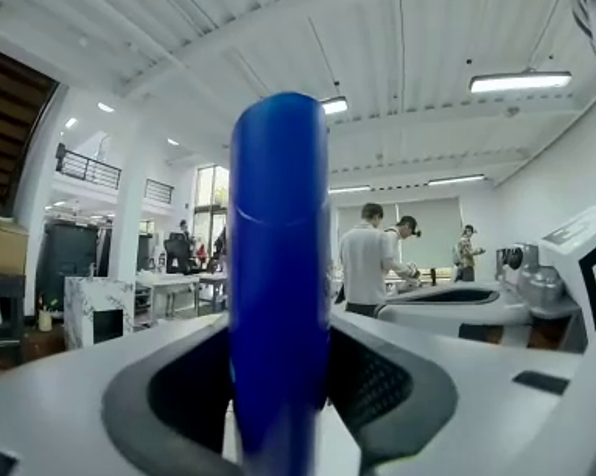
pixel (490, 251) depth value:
4.3 m
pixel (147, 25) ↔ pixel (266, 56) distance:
1.1 m
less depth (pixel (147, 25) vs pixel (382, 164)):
Pixel (147, 25)
